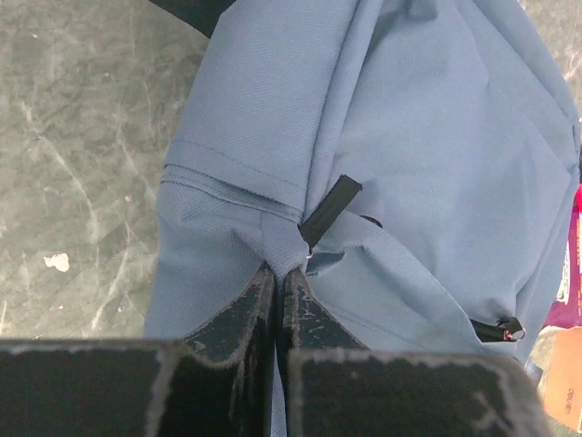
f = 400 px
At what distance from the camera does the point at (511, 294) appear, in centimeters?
29.4 cm
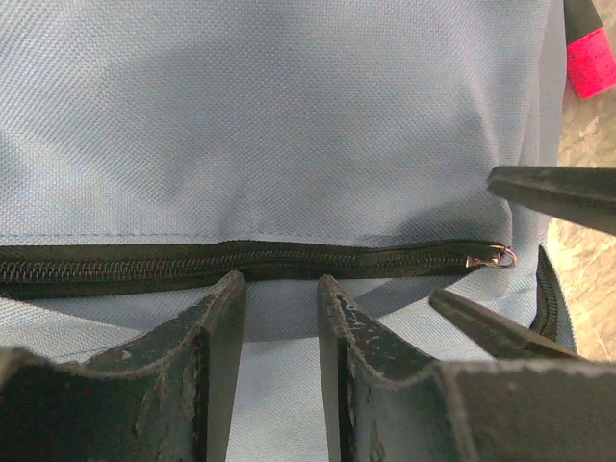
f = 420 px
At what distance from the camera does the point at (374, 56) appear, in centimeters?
12.0 cm
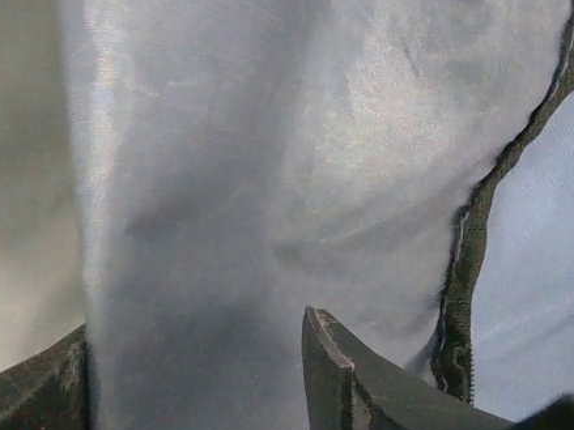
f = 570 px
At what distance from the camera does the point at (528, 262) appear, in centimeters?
20.0 cm
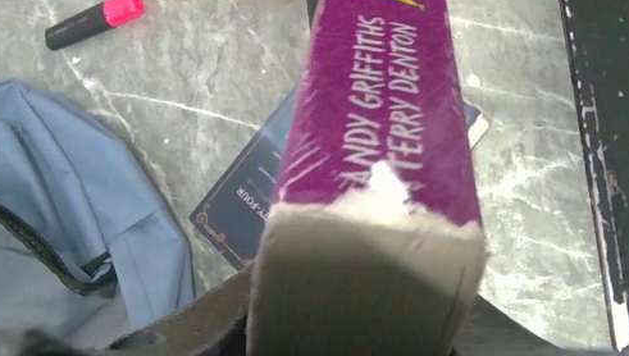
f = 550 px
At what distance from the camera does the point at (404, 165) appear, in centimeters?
6.3 cm
